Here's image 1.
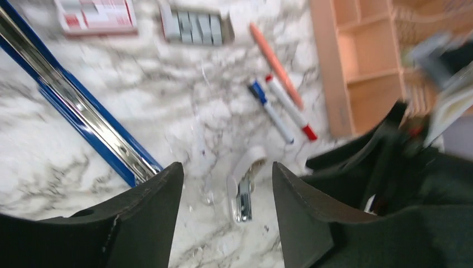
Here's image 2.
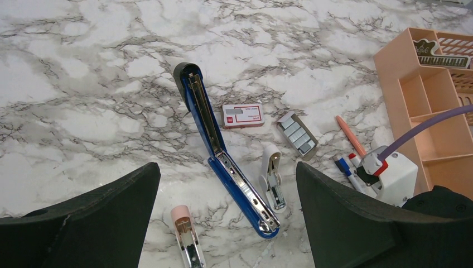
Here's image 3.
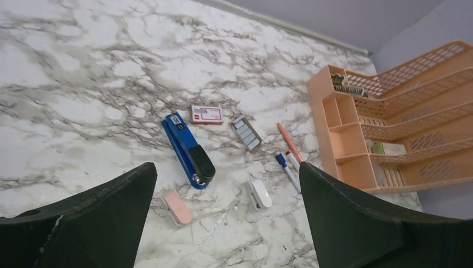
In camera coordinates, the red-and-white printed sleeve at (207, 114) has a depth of 19.9 inches.
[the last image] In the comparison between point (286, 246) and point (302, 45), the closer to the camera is point (286, 246).
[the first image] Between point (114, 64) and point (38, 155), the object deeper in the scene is point (114, 64).
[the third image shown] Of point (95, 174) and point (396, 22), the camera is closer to point (95, 174).
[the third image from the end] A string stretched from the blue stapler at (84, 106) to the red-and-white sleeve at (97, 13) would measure 3.8 inches.
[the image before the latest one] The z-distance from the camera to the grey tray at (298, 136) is 16.5 inches.
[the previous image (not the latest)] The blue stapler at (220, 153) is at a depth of 14.0 inches.
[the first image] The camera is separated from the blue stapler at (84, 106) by 8.5 inches.
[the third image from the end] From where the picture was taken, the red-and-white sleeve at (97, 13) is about 9.3 inches away.
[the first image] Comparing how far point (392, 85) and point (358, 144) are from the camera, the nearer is point (358, 144).
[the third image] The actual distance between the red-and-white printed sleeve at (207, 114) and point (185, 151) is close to 4.0 inches.
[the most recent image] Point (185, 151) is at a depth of 17.3 inches.
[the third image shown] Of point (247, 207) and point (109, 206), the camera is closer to point (109, 206).
